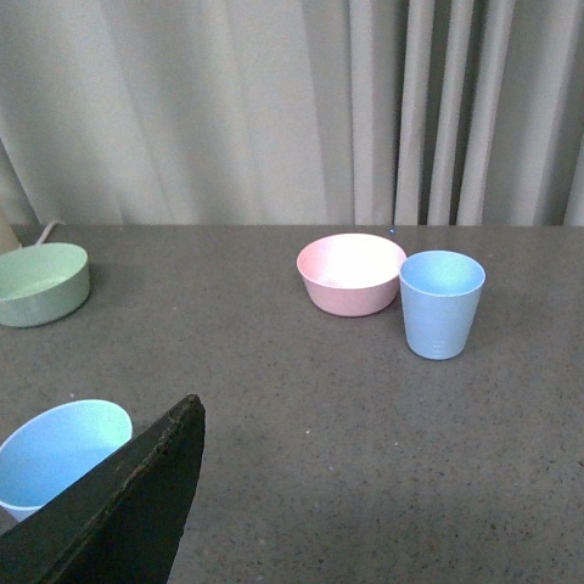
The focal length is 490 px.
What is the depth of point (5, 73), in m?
0.621
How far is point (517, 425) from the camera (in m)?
0.393
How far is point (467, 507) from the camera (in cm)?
33.3
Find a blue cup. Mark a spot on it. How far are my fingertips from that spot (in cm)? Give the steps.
Where the fingertips would meet: pixel (400, 406), depth ≈ 10.0 cm
Blue cup: pixel (442, 282), depth ≈ 47.8 cm
Forward = object depth - fingertip depth = 47.8 - 10.0 = 37.8 cm
Right of the fingertips ≈ 7.0 cm
Down from the fingertips ≈ -3.7 cm
Distance = √(forward² + right² + down²) = √(37.8² + 7.0² + (-3.7)²) = 38.6 cm
